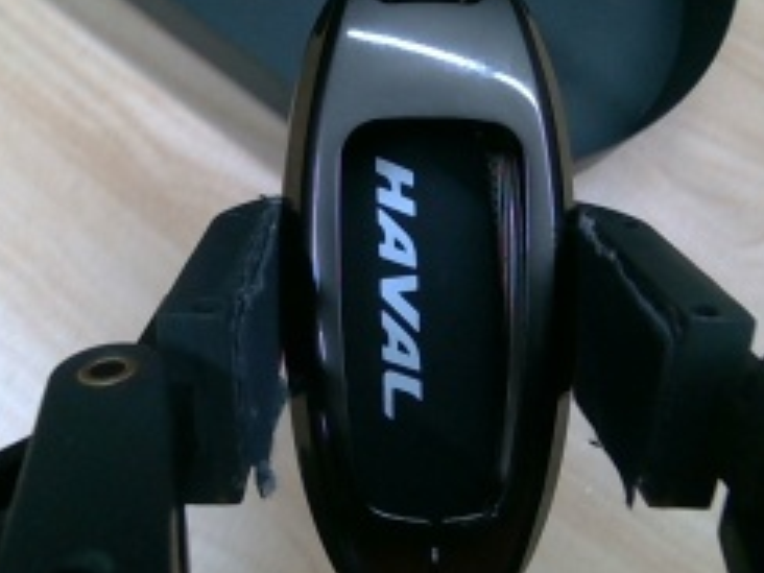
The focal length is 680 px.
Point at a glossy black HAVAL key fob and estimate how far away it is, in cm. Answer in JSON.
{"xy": [427, 192], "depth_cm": 8.5}
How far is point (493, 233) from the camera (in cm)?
8.5
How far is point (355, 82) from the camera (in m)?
0.083
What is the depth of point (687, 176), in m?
0.213
